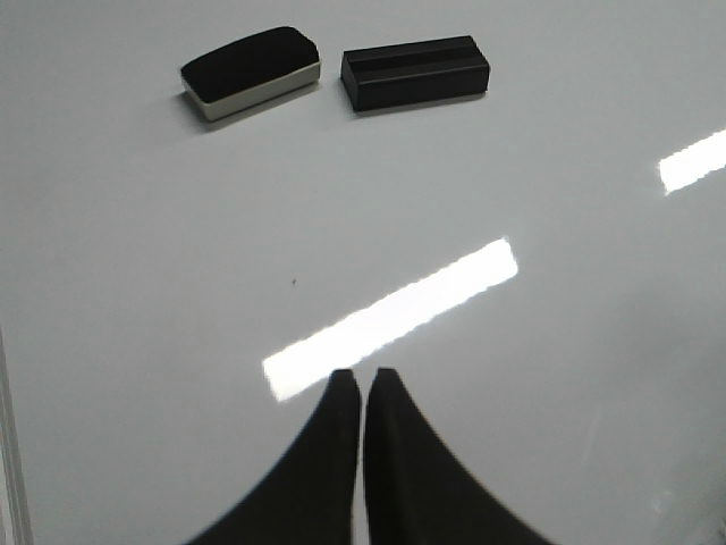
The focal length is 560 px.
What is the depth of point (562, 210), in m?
0.43
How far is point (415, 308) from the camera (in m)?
0.38
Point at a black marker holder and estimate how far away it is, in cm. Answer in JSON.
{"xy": [415, 72], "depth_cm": 48.1}
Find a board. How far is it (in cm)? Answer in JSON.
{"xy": [511, 135], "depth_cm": 47.8}
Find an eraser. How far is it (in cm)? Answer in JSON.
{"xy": [251, 72], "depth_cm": 47.4}
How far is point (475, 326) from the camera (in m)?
0.37
